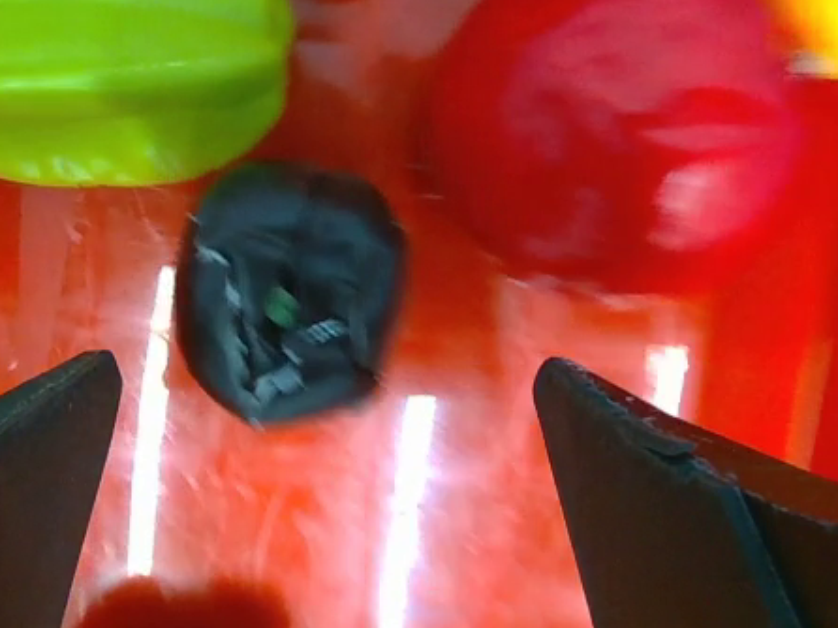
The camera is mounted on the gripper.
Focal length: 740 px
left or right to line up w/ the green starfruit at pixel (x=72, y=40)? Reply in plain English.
From the hand's current position, the green starfruit at pixel (x=72, y=40) is to the left.
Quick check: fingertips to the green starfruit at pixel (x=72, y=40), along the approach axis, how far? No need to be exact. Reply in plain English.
The green starfruit at pixel (x=72, y=40) lies ahead of the gripper tips, along the gripper axis, by 5 centimetres.
